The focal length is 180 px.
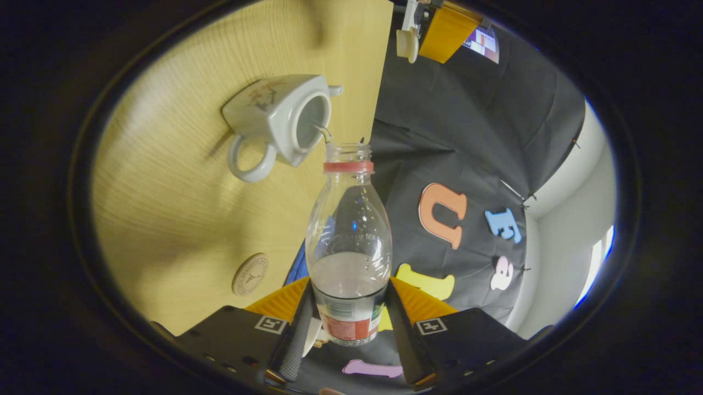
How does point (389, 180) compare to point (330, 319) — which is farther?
point (389, 180)

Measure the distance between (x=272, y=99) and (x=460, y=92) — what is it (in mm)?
1003

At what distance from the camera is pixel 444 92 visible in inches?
26.48

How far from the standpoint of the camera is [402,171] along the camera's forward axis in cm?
81.9

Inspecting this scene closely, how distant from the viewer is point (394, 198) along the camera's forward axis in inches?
29.27

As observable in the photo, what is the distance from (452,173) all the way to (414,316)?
1016mm

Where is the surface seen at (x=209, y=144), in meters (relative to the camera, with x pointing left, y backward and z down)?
(0.132, -0.113, -0.060)

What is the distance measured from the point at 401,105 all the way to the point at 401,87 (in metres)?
0.126

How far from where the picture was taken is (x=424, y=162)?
876 mm

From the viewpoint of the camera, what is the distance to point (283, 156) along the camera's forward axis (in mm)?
119

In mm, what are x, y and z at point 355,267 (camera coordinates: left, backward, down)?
(-2, -95, 43)

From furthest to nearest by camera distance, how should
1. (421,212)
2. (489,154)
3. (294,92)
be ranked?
(489,154) > (421,212) > (294,92)

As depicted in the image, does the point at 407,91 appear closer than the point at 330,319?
No

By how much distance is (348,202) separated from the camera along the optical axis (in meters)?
0.099

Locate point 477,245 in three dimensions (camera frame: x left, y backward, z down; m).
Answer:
(-0.665, -0.738, 0.264)

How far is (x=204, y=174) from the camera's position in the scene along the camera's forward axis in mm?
124

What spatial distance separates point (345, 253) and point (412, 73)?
101.5cm

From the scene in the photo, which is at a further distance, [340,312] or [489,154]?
[489,154]

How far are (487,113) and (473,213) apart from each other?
662mm

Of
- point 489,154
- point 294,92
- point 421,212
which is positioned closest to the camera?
point 294,92

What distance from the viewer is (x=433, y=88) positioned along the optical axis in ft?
2.228

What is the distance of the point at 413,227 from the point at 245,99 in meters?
0.729

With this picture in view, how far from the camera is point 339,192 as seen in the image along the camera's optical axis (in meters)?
0.101
